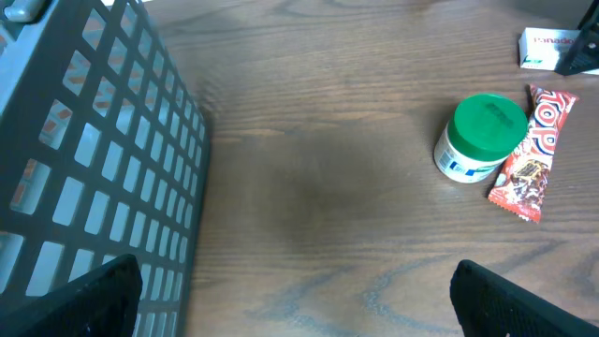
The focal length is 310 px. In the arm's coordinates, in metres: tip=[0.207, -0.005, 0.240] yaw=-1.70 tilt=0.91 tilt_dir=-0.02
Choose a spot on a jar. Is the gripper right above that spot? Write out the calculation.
Jar: pixel (483, 135)
Going straight down, the gripper lands at: (332, 303)
Offset right in the picture ≈ 0.151 m
Offset up in the picture ≈ 0.144 m
Picture right, in the arm's axes = (cos(yaw), sin(yaw)) = (cos(-1.70), sin(-1.70)) = (-0.129, -0.992)
Picture up, in the arm's axes = (-sin(yaw), cos(yaw)) = (0.992, -0.129)
Move = offset right × picture right + offset up × picture up = 0.151 × (-0.129, -0.992) + 0.144 × (0.992, -0.129) = (0.123, -0.168) m
Target = tip + move = (0.207, -0.005) + (0.123, -0.168) = (0.330, -0.173) m
Length of the move = √(0.123² + (-0.168)²) = 0.208 m
Lined up (within 0.02 m)? 0.208 ≥ 0.02, so no
